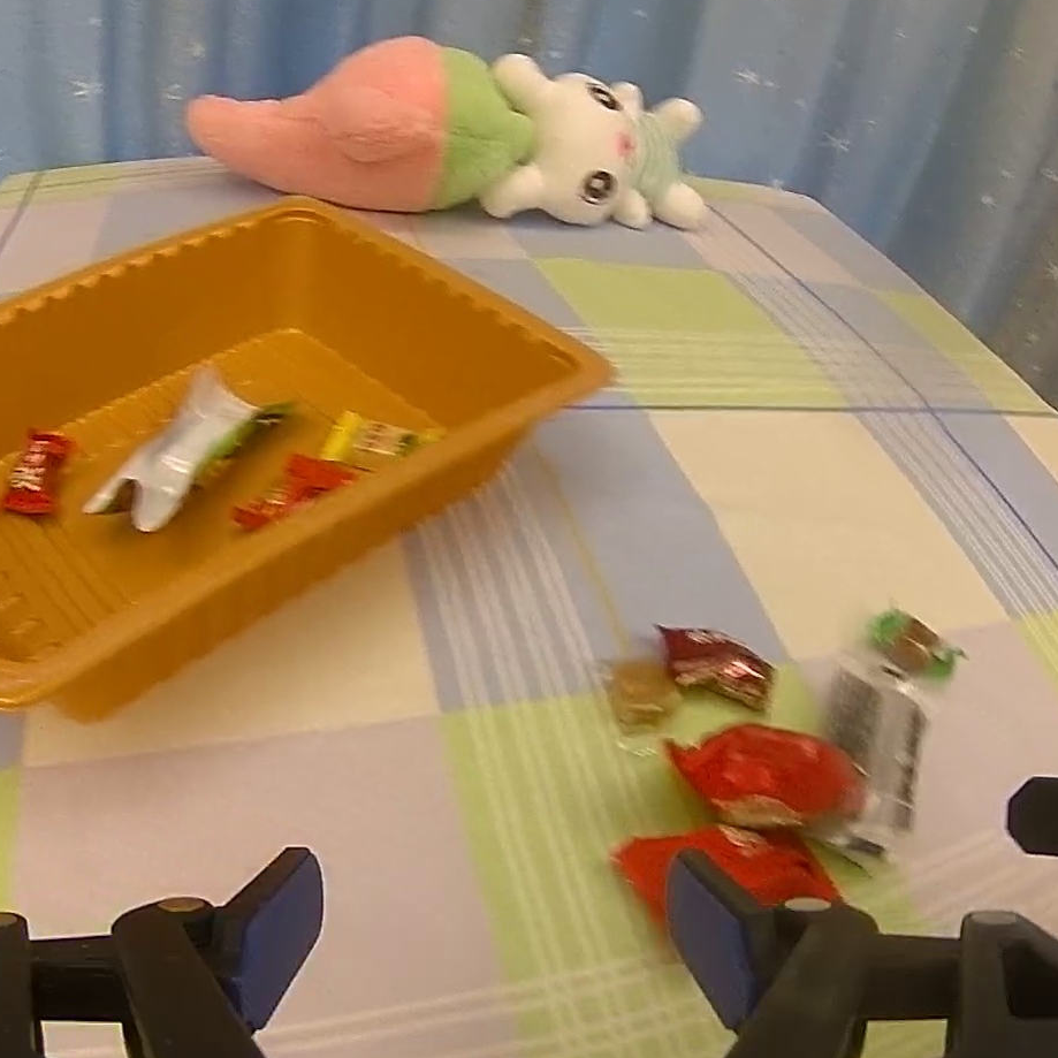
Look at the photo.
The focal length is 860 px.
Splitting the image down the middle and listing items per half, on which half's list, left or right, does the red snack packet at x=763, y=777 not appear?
left

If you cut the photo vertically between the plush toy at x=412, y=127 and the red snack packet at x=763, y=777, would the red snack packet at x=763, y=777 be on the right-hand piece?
yes

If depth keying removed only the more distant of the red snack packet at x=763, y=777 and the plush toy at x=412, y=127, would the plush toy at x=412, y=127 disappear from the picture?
yes

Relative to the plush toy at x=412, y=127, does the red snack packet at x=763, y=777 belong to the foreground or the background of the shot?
the foreground

